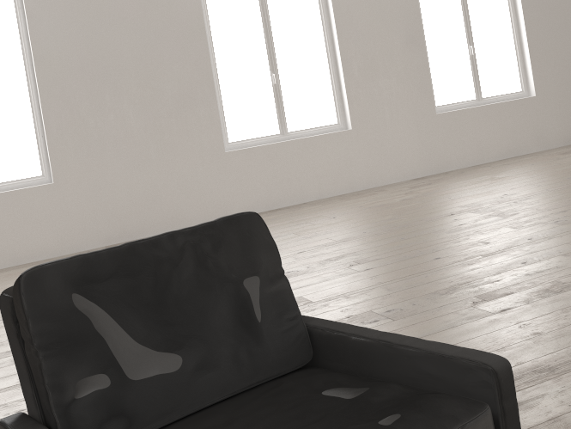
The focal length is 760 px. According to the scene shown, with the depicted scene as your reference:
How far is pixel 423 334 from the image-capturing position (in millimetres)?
4020

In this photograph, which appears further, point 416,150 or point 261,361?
point 416,150

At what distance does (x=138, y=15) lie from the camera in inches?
351

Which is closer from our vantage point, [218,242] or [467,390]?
[467,390]

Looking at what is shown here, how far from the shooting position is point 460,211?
7331 millimetres

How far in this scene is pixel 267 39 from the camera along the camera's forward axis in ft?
31.7

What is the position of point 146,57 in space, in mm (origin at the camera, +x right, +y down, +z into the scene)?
(-1669, -1875, 8984)

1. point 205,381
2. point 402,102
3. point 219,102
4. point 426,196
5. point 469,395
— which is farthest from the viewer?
point 402,102

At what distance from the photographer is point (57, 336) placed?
204cm

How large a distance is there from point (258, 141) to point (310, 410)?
7.87 m

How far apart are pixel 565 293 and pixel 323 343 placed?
2363 mm

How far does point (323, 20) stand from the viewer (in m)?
9.94

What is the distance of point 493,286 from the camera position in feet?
15.3

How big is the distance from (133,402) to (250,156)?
24.9 ft

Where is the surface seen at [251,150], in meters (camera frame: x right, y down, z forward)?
(-0.43, -0.80, 9.56)

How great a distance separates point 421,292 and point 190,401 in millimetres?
2856

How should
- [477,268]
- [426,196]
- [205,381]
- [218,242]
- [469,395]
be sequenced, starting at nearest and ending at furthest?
[469,395] < [205,381] < [218,242] < [477,268] < [426,196]

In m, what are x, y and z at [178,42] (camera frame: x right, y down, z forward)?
(-1.31, -2.09, 9.11)

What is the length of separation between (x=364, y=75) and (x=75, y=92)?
3.77m

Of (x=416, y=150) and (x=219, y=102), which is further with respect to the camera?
(x=416, y=150)

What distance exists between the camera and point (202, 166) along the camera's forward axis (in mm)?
9348

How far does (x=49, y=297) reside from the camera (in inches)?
81.4

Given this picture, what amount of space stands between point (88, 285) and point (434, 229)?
16.1 feet
